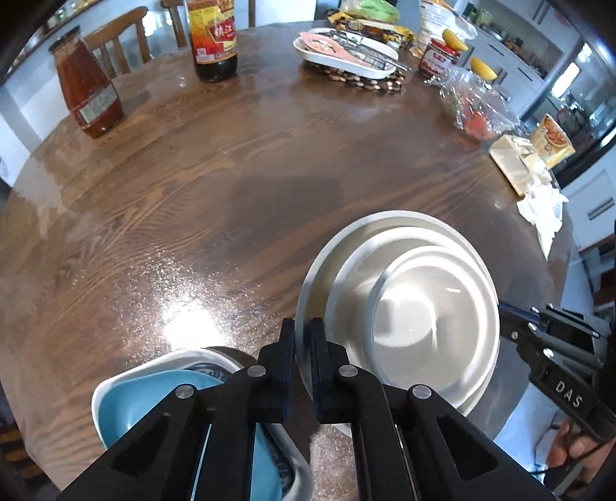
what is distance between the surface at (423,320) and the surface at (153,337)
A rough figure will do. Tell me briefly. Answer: Roughly 8 in.
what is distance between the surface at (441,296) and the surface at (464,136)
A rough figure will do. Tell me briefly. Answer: Roughly 12 in.
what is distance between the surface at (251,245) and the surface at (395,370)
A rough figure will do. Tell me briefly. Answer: Roughly 5 in.
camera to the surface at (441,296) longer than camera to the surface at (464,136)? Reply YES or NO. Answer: NO.
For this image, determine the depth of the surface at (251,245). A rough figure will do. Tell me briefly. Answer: It's roughly 7 in from the lens.
